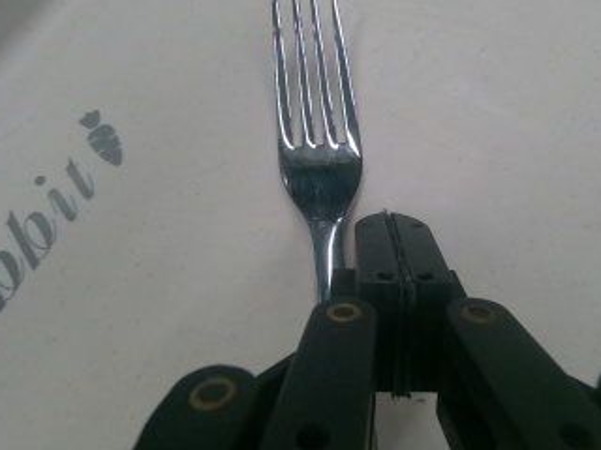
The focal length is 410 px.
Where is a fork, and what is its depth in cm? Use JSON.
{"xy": [320, 162], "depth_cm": 12.1}
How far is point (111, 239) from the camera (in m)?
0.115
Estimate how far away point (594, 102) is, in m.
0.127
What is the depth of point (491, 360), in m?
0.059
